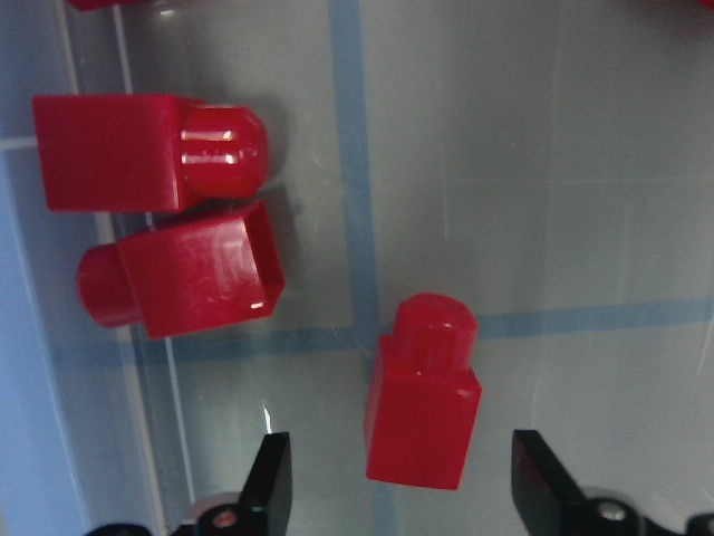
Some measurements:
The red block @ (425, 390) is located 2 centimetres from the end effector's fingertips.
